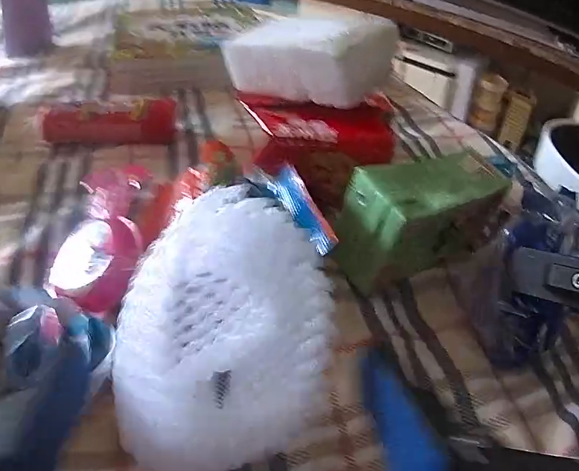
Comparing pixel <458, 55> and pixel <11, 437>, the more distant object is pixel <458, 55>.
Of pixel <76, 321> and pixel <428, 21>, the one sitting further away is pixel <428, 21>.
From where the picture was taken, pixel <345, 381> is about 159 mm away.
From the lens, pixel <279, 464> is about 131 mm away.
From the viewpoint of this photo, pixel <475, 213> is 197 mm away.
